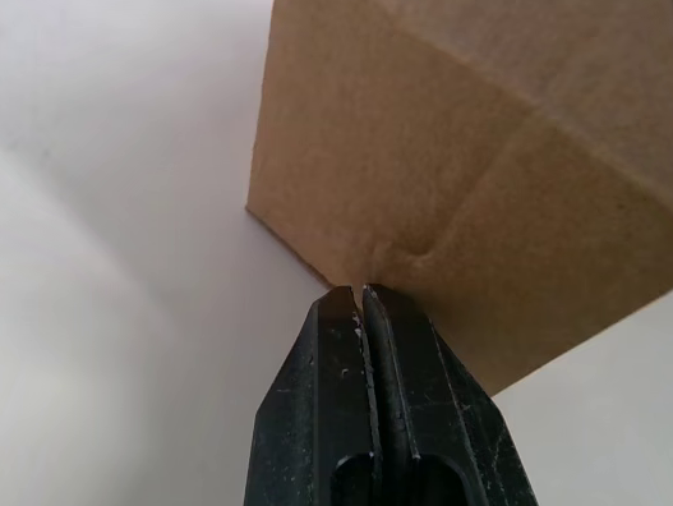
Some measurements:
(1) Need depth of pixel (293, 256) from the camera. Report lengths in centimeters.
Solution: 12.6
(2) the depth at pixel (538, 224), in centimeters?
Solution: 6.5
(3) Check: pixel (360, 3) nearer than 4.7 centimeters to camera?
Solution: No
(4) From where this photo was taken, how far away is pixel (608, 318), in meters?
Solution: 0.068
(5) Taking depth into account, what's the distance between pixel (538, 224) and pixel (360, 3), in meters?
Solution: 0.036
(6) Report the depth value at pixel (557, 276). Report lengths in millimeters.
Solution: 69
